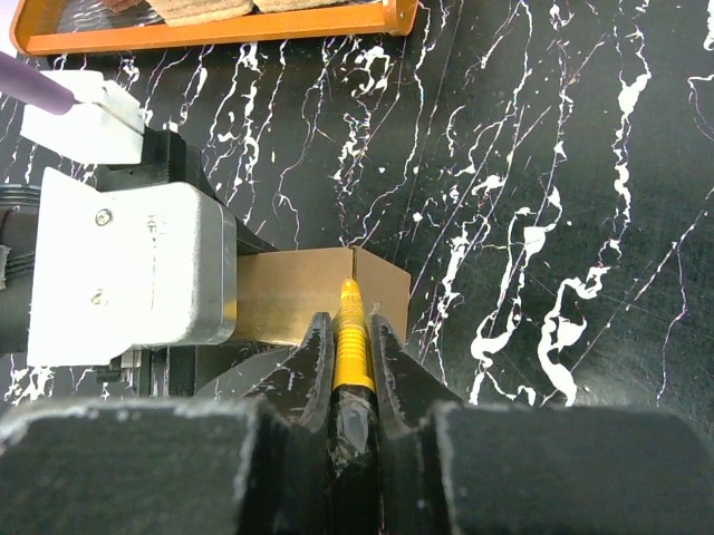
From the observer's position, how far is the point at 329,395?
0.285 feet

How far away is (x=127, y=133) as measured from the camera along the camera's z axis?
0.10 meters

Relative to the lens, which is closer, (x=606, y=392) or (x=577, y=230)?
(x=606, y=392)

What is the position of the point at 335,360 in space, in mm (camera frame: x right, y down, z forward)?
(-7, 22, 111)

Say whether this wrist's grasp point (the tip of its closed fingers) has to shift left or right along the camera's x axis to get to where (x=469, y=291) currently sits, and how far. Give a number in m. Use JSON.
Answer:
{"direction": "right", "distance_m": 0.073}

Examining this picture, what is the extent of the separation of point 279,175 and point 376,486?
0.32m

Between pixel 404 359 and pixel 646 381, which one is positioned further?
pixel 646 381

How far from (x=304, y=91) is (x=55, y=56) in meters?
0.38

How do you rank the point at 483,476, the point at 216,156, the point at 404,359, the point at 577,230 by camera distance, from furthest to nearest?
the point at 216,156
the point at 577,230
the point at 404,359
the point at 483,476

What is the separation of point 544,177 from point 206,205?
0.777 feet

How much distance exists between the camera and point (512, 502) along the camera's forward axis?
0.099ft

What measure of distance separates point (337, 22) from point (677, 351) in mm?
327

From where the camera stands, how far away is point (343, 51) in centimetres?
36.7

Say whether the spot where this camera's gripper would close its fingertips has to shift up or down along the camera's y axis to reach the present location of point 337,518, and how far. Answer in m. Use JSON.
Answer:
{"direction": "down", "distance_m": 0.027}

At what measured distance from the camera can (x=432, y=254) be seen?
30.3cm

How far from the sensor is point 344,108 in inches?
13.99

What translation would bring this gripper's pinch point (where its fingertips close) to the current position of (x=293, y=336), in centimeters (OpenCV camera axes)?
(-3.3, 1.4, 7.8)

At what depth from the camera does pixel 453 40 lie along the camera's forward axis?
0.33m

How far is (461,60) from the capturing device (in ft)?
1.06

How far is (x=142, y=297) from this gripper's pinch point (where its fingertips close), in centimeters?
6.9

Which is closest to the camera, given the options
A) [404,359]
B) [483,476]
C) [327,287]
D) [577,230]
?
[483,476]

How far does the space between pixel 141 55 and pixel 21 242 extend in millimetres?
403

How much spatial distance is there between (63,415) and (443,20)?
1.233 ft

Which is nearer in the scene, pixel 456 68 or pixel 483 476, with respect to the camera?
pixel 483 476

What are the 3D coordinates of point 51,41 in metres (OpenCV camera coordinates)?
(-0.359, -0.268, 0.502)

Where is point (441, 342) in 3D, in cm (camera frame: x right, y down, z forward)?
(5.3, 4.7, 29.0)

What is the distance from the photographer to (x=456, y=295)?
292 mm
